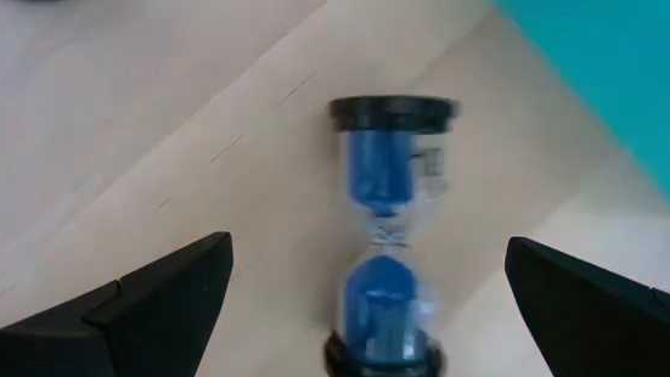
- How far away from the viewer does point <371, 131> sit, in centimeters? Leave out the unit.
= 13.8
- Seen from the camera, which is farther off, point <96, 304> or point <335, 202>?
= point <335, 202>
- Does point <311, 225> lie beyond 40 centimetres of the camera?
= no
